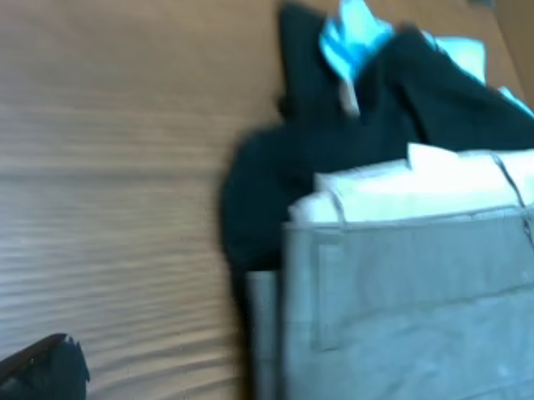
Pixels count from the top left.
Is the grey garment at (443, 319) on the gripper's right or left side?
Right

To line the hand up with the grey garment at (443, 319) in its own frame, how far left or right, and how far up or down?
Right: 5.1 cm and down: 9.7 cm

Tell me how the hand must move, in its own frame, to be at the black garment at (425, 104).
Right: 5.7 cm, down: 3.3 cm and forward: 25.7 cm

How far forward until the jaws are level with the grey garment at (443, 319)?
Around 12.8 cm

